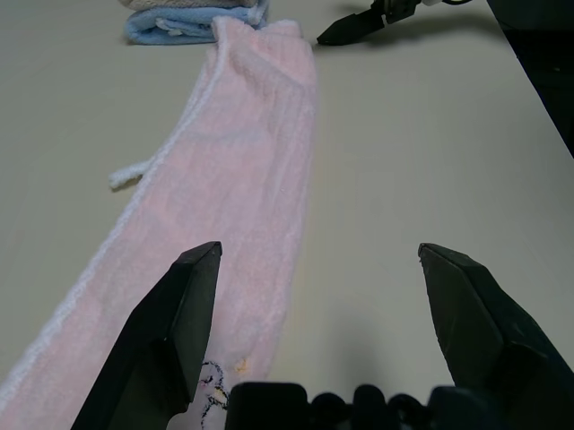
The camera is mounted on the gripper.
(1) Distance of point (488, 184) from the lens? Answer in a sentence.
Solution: It's roughly 10.1 inches from the lens.
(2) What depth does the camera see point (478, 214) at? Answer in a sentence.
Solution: The camera is 9.4 inches from point (478, 214).
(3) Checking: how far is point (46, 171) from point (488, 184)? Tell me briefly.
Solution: Approximately 13.7 inches.
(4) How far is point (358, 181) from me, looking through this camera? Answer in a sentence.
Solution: That's 10.4 inches.
